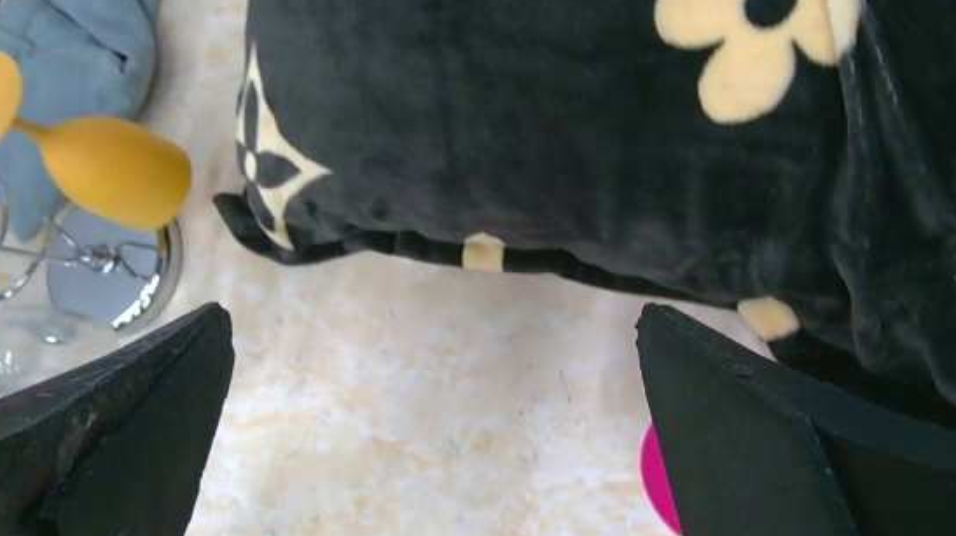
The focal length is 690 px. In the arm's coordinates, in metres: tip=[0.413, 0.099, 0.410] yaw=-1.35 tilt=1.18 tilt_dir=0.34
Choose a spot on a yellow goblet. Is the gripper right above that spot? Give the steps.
Yellow goblet: at (119, 171)
Spot straight below the gripper: (591, 396)
Offset right in the image ≈ -0.328 m
Offset up in the image ≈ 0.158 m
Image right, in the arm's axes = (cos(yaw), sin(yaw)) = (cos(-1.35), sin(-1.35)) = (0.219, -0.976)
Image up, in the arm's axes = (-sin(yaw), cos(yaw)) = (0.976, 0.219)
Move = offset right × image right + offset up × image up = -0.328 × (0.219, -0.976) + 0.158 × (0.976, 0.219) = (0.082, 0.355) m
Target = tip + move = (0.413, 0.099) + (0.082, 0.355) = (0.495, 0.454) m
Distance to move = √(0.082² + 0.355²) = 0.364 m
Lined up (within 0.02 m)? 0.364 ≥ 0.02, so no
